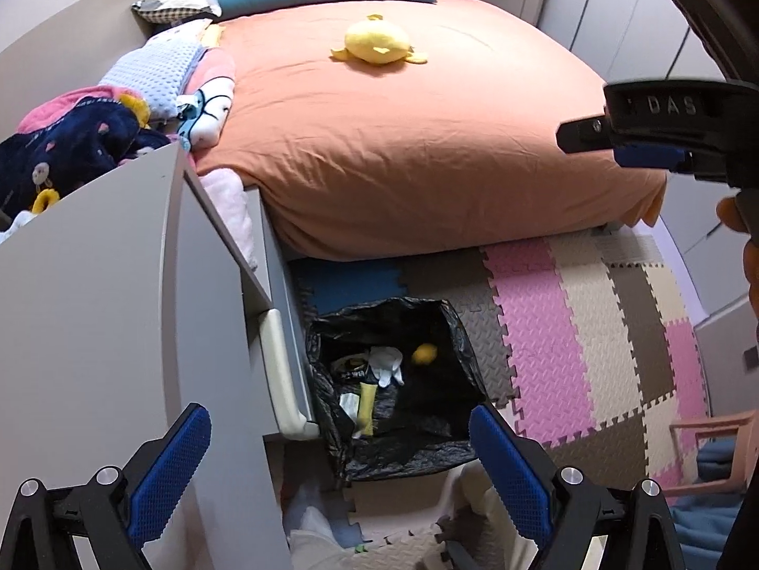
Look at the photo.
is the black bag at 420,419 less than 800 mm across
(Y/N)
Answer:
Y.
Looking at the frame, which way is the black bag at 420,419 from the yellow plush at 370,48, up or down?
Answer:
Down.
